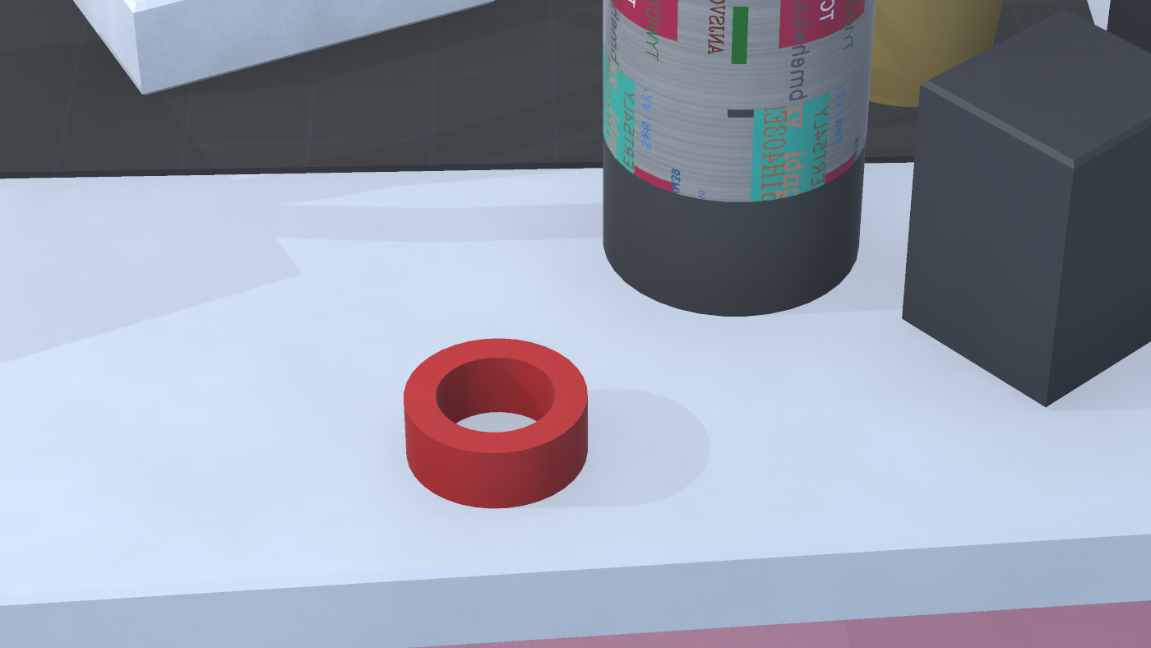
The block located at (1035, 207) and point (581, 450) are 13.6cm apart.
From where the picture was taken, point (581, 450) is about 79.2cm away.
Along the camera's viewing axis, the block located at (1035, 207) is 78.4cm out.
